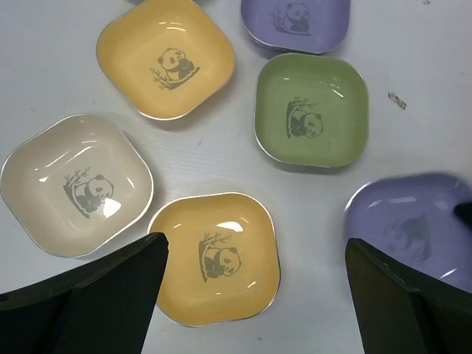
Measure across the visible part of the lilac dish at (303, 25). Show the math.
True span ≈ 13.7 cm
Edges: (245, 26), (347, 26)
Span in pixels = 347 - 245 = 102 px
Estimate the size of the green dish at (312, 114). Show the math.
True span ≈ 14.3 cm
Edges: (256, 106), (367, 115)
Span in pixels = sqrt((367 - 256)^2 + (115 - 106)^2) = 111 px
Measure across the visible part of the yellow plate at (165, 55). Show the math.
True span ≈ 14.1 cm
Edges: (121, 91), (210, 19)
Span in pixels = sqrt((210 - 121)^2 + (91 - 19)^2) = 114 px
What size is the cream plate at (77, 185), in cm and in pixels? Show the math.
True span ≈ 14.2 cm
Edges: (20, 223), (131, 146)
Span in pixels = sqrt((131 - 20)^2 + (223 - 146)^2) = 135 px
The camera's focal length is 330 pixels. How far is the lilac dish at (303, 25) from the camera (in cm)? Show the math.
Distance from the camera = focal length * true span / span in pixels = 330 * 13.7 / 102 = 44.3 cm
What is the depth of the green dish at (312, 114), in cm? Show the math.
Distance from the camera = focal length * true span / span in pixels = 330 * 14.3 / 111 = 42.5 cm
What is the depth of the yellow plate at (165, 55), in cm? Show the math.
Distance from the camera = focal length * true span / span in pixels = 330 * 14.1 / 114 = 40.8 cm
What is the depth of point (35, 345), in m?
0.07
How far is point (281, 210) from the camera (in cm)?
41.9
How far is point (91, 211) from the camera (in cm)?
39.0
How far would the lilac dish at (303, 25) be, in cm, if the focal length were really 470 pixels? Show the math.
Distance from the camera = focal length * true span / span in pixels = 470 * 13.7 / 102 = 63.1 cm
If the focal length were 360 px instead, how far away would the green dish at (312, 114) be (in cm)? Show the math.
Distance from the camera = focal length * true span / span in pixels = 360 * 14.3 / 111 = 46.4 cm
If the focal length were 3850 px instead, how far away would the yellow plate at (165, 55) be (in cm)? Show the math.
Distance from the camera = focal length * true span / span in pixels = 3850 * 14.1 / 114 = 476.2 cm
